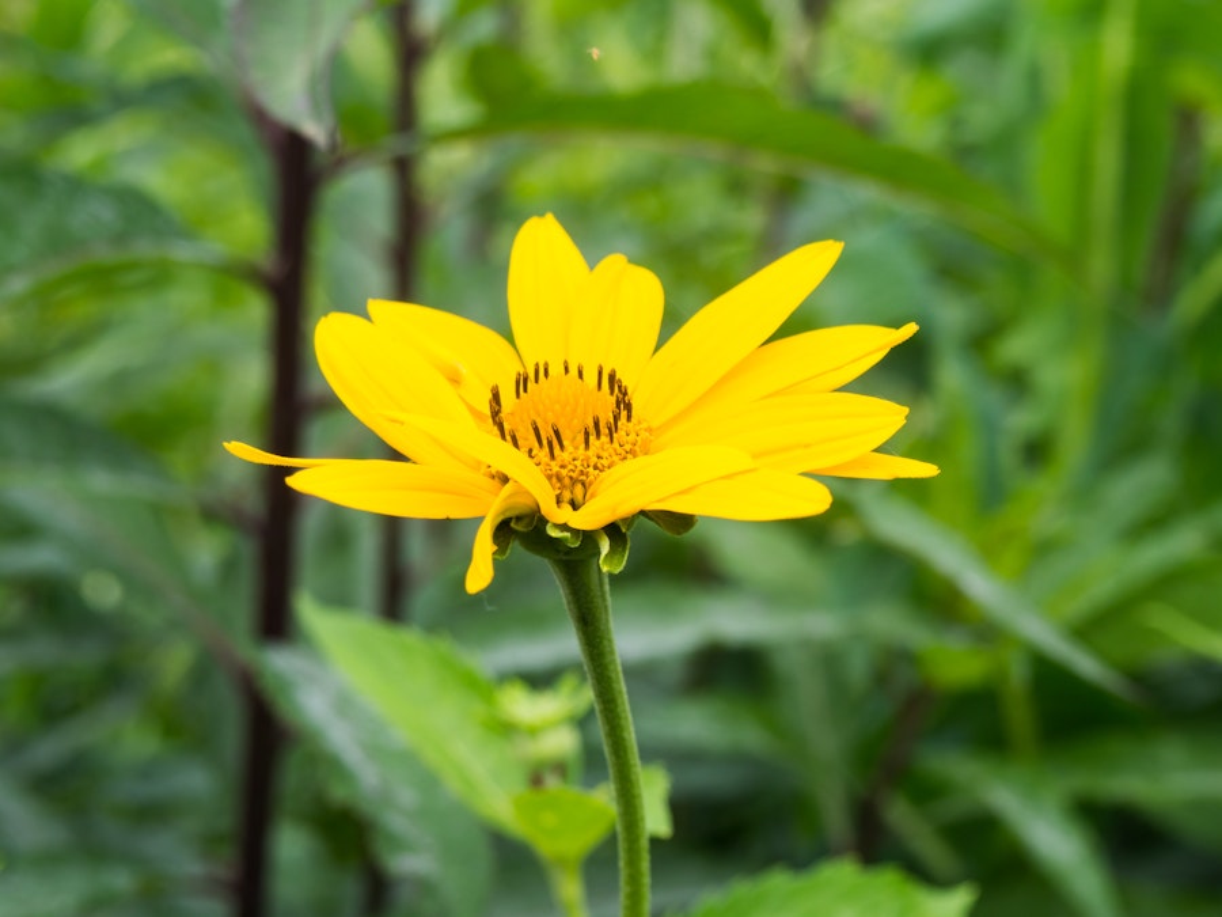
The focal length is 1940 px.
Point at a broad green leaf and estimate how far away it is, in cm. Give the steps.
Position in the image: (766, 143)
Edge pixels: (435, 137), (1054, 246)
Span in the image = √((1054 − 435)² + (246 − 137)²) = 629 px
Actual span ≈ 9.9 cm
Depth = focal length × actual span / span in the image = 1940 × 9.9 / 629 = 30.5 cm
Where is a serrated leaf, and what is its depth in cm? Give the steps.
Position in the image: (980, 586)
Edge pixels: (858, 493), (1130, 697)
Span in the image = √((1130 − 858)² + (697 − 493)²) = 340 px
Actual span ≈ 5.2 cm
Depth = focal length × actual span / span in the image = 1940 × 5.2 / 340 = 29.7 cm
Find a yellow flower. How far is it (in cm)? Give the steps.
Position in the image: (600, 400)
Edge pixels: (226, 443), (899, 405)
Span in the image = √((899 − 226)² + (443 − 405)²) = 674 px
Actual span ≈ 6.1 cm
Depth = focal length × actual span / span in the image = 1940 × 6.1 / 674 = 17.6 cm
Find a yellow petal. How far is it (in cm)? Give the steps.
Position in the image: (797, 368)
Edge pixels: (659, 431), (914, 325)
Span in the image = √((914 − 659)² + (431 − 325)²) = 276 px
Actual span ≈ 2.4 cm
Depth = focal length × actual span / span in the image = 1940 × 2.4 / 276 = 16.9 cm
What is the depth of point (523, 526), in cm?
17.4
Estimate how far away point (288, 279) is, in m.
0.33
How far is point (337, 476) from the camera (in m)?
0.16
